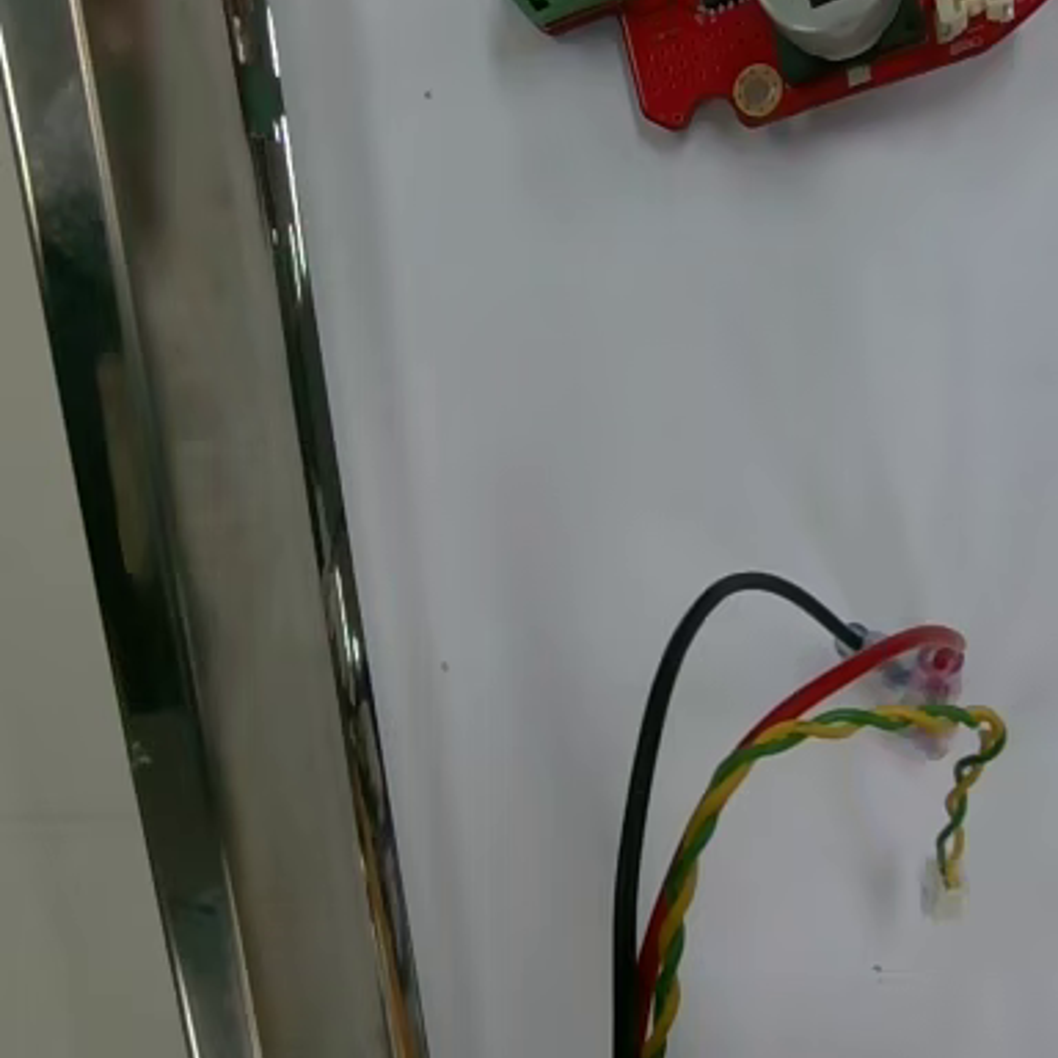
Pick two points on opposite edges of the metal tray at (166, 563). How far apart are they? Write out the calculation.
Real span ≈ 3.5 cm
Edges: (109, 632), (354, 595)
Apparent span = √((354 - 109)² + (632 - 595)²) = 248 px
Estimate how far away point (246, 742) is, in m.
0.15
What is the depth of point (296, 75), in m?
0.15
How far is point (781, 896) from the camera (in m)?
0.17
